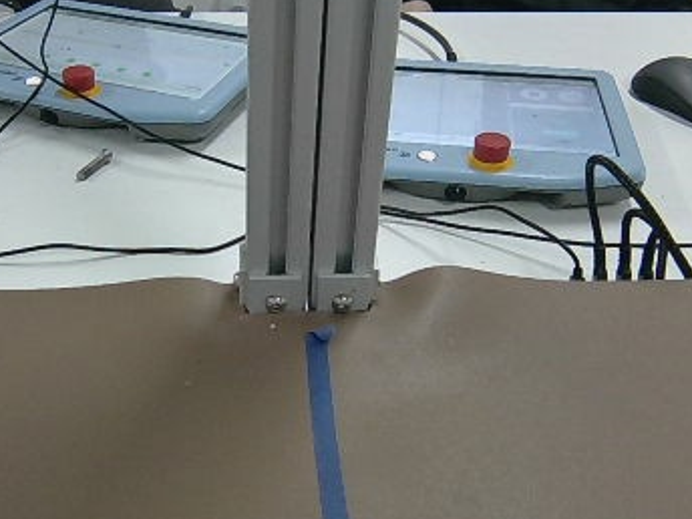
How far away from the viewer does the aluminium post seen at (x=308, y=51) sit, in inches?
Roughly 15.1 inches.
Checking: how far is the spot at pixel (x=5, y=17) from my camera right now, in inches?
Its depth is about 41.8 inches.
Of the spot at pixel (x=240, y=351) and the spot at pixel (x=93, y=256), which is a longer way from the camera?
Looks like the spot at pixel (x=93, y=256).
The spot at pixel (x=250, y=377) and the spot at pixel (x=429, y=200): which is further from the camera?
My answer is the spot at pixel (x=429, y=200).
